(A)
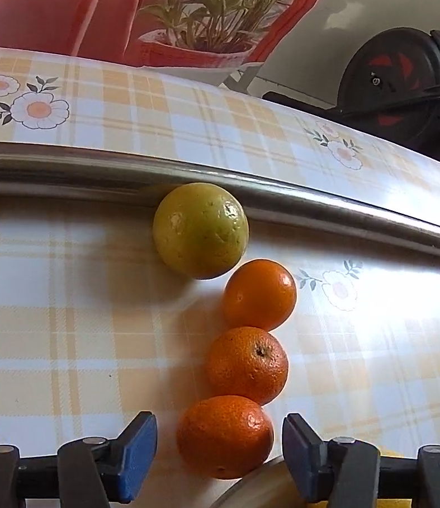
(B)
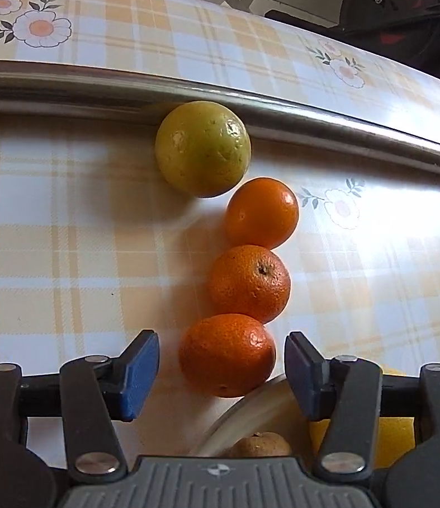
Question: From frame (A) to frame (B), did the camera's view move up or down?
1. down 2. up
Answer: 1.

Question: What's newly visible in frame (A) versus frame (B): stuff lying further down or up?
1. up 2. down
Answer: 1.

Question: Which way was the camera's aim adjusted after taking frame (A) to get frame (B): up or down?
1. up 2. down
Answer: 2.

